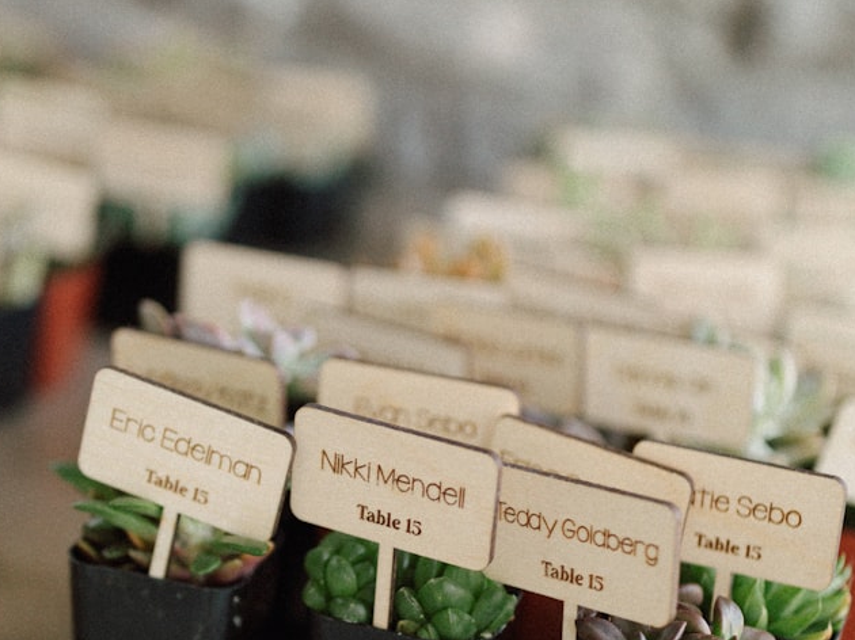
[INFO] the name card at pixel (394, 491) span across: 64 mm.
[INFO] the plant tag at pixel (584, 530) breadth: 52 mm.
[INFO] the green succulent plant at pixel (139, 530) real-world length: 69 mm.
[INFO] the name card at pixel (394, 491) → the plant tag at pixel (584, 530) length: 58 mm.
